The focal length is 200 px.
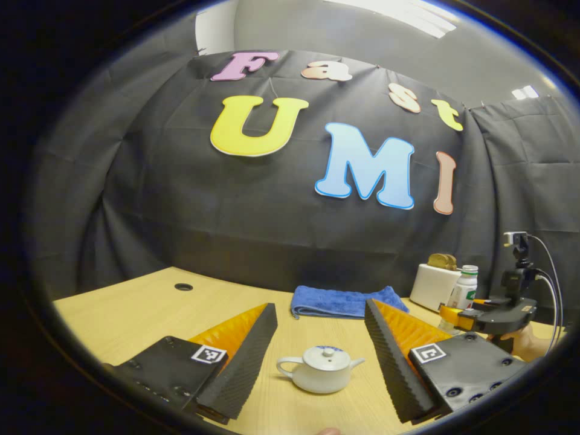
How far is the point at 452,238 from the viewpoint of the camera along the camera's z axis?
622 millimetres

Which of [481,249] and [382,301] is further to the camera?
[481,249]

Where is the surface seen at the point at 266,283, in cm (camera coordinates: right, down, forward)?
(-8.8, 25.4, 63.0)

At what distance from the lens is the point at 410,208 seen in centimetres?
62.3

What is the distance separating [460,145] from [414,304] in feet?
3.175

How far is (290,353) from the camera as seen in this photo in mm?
277

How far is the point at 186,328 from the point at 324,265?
46.9 centimetres

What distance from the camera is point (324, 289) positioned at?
2.019ft

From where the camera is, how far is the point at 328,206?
0.622 m

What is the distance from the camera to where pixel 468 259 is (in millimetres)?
614

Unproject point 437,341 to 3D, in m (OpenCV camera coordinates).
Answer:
(0.076, 0.077, 0.060)

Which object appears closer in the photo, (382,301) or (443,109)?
(382,301)

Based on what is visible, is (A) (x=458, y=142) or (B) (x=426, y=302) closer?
(B) (x=426, y=302)

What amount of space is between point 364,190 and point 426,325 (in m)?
0.599

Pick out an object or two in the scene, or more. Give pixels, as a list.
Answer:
- lidded teapot (321, 370)

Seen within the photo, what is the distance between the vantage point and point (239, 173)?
2.068ft

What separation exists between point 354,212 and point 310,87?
0.664 meters

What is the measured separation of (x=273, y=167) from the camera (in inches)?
24.98
